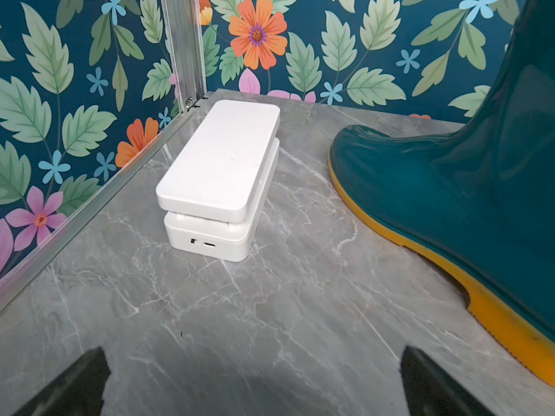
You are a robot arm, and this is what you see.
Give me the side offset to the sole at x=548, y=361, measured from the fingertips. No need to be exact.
right: 16 cm
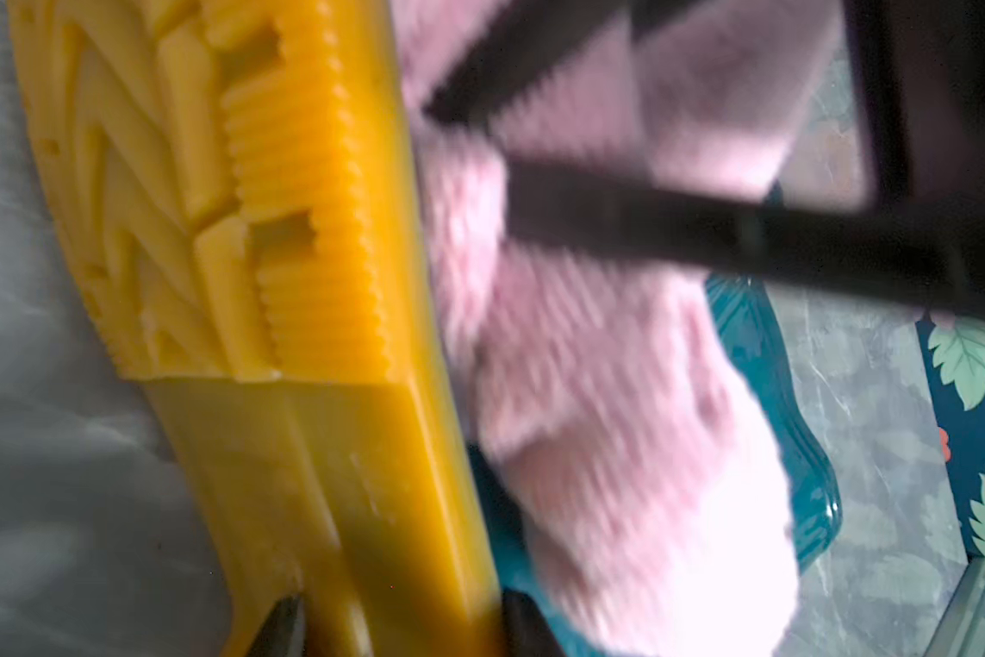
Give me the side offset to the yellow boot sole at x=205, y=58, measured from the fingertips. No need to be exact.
left: 2 cm
